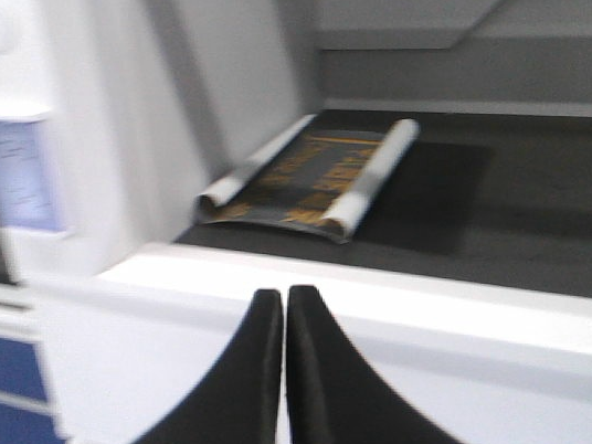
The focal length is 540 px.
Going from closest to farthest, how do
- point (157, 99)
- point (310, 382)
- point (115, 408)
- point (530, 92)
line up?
1. point (310, 382)
2. point (157, 99)
3. point (115, 408)
4. point (530, 92)

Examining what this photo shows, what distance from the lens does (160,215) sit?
1.884ft

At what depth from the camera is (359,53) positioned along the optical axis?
1.119m

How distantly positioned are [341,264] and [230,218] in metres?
0.160

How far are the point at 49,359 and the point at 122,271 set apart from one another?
0.519 feet

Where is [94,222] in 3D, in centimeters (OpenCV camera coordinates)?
(-18.3, 0.0, 49.2)

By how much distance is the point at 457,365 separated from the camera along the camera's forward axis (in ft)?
1.398

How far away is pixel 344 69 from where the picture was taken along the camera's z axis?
3.764 ft

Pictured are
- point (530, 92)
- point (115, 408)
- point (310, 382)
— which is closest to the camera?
point (310, 382)

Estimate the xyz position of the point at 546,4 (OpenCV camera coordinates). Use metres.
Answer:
(0.456, -0.396, 0.987)

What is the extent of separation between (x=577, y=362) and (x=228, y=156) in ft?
1.569

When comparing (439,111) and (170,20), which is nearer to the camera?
(170,20)

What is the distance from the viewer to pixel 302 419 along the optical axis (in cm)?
8.7

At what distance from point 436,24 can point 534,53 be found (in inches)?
7.46

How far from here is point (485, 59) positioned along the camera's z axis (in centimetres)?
105.8

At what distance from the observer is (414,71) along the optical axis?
1107 millimetres

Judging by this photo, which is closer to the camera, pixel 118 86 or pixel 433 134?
pixel 118 86

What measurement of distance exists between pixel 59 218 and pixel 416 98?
84.0 cm

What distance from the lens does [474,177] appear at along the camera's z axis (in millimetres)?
762

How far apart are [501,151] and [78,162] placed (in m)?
0.654

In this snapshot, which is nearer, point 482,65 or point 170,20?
point 170,20

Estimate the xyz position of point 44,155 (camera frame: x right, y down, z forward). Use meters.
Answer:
(-0.210, -0.056, 0.451)

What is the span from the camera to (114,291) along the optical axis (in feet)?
1.658
